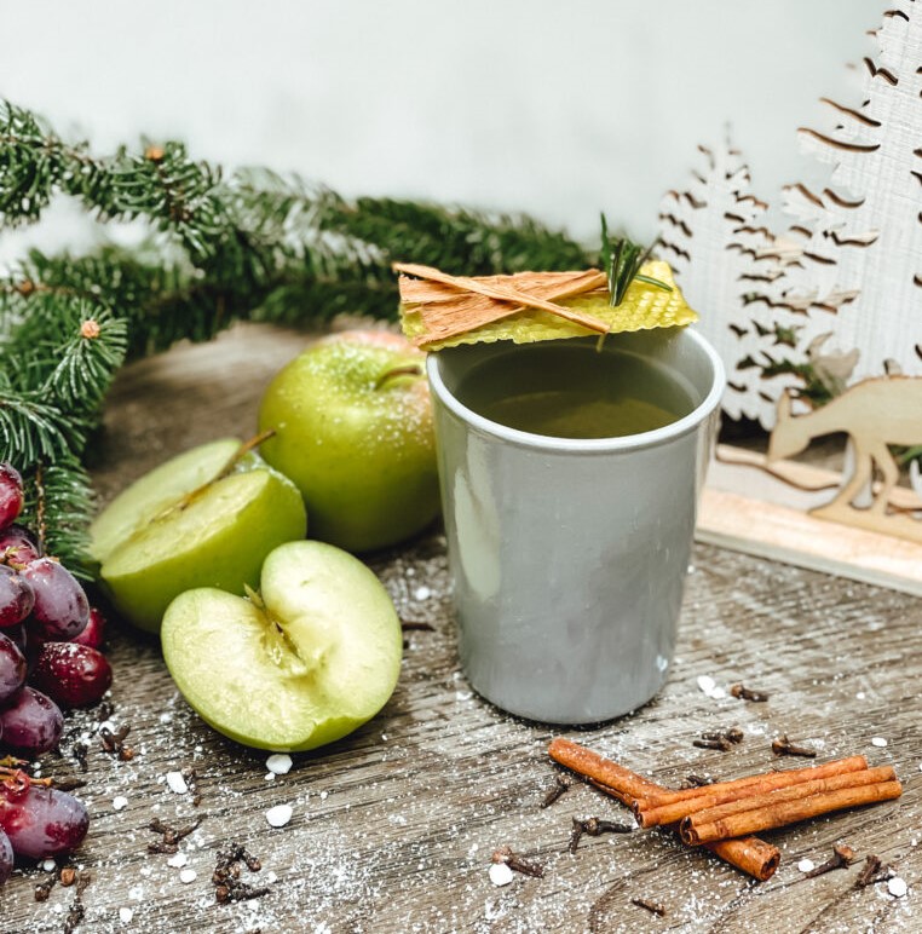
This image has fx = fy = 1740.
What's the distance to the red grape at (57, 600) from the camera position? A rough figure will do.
49 cm
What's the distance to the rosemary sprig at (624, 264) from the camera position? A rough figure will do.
50 cm
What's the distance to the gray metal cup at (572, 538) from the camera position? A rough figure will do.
48 cm
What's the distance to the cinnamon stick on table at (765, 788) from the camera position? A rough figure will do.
48 cm
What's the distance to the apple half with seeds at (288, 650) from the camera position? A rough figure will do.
50 cm
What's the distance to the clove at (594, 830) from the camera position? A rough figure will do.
48 cm
